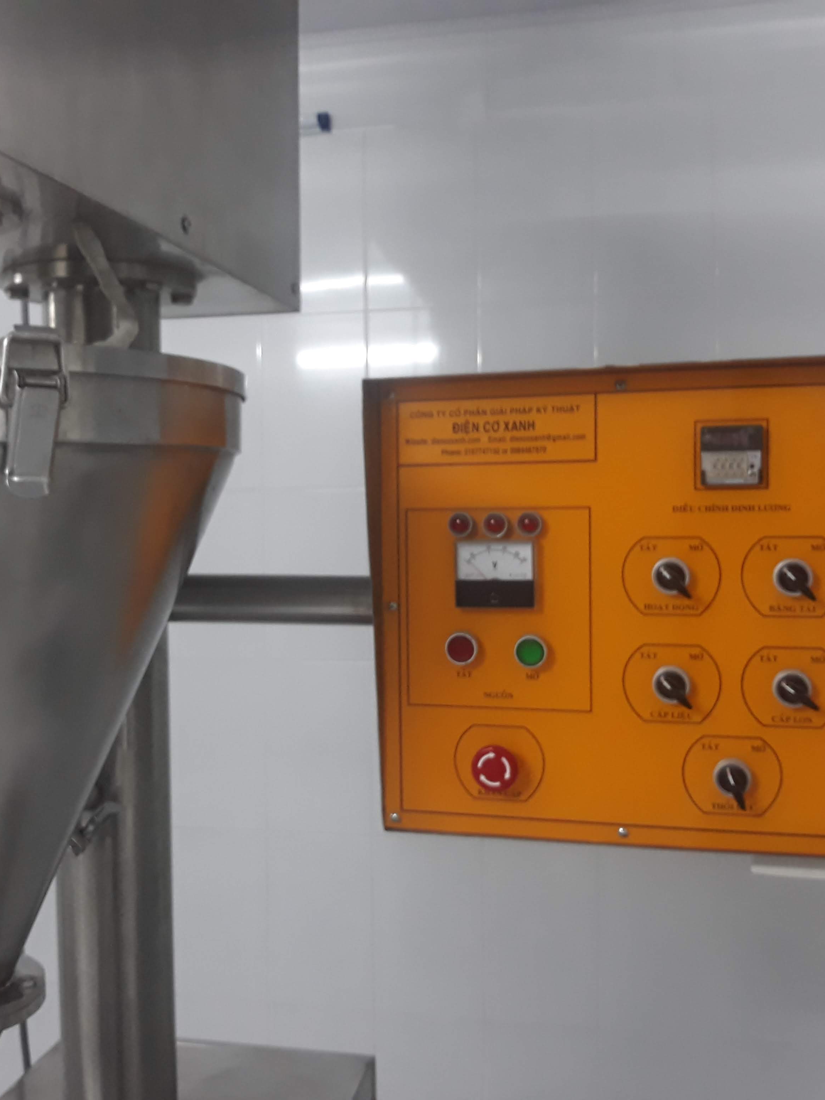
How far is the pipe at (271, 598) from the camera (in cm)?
113.1
